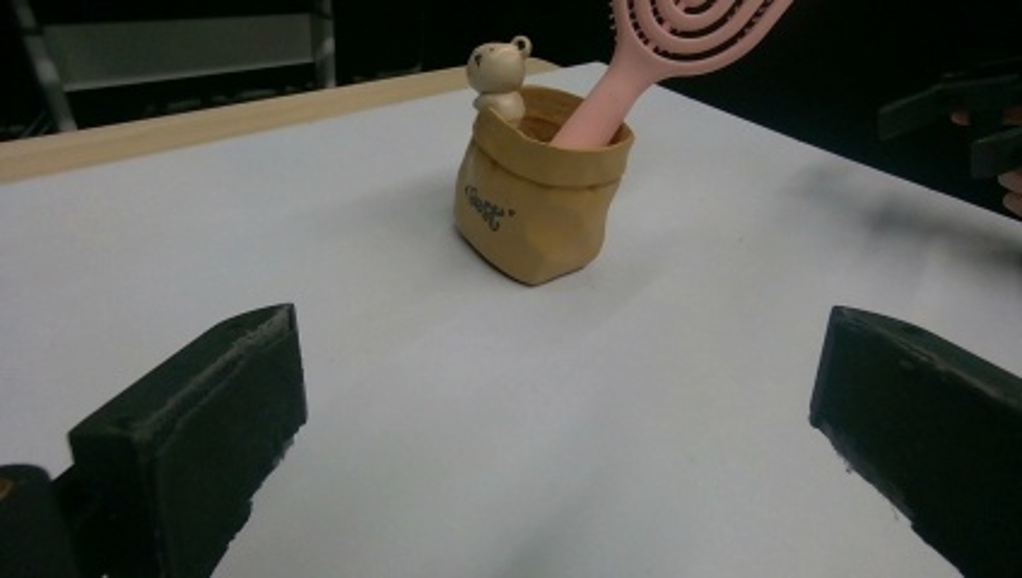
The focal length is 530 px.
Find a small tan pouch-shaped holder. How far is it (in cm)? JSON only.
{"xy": [533, 196], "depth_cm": 23.9}
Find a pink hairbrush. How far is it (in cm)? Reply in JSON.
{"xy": [705, 39], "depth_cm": 23.2}
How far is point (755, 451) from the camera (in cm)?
21.4
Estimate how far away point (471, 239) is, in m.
0.278
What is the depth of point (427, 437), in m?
0.193
